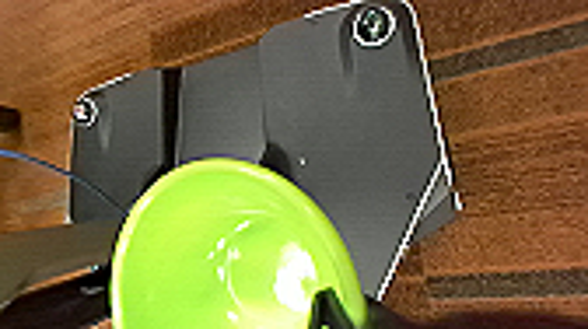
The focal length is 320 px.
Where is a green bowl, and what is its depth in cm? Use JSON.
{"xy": [232, 253], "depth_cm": 17.0}
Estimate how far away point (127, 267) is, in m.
0.140
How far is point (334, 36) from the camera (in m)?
0.451
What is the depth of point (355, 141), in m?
0.420
